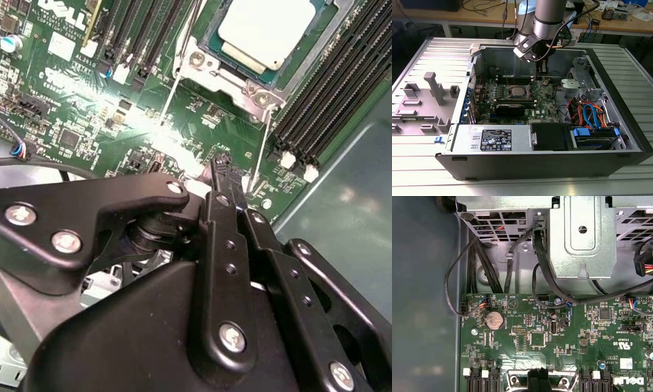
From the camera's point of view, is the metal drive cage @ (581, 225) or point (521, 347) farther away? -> point (521, 347)
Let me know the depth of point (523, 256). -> about 24.4 centimetres
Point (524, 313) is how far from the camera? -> about 22.8 centimetres
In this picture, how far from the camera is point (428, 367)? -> about 16.3 centimetres
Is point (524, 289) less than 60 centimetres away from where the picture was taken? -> yes
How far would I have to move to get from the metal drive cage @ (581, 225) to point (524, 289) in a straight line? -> about 11.4 centimetres
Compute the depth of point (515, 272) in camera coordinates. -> about 24.5 centimetres
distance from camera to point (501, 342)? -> about 22.8 centimetres
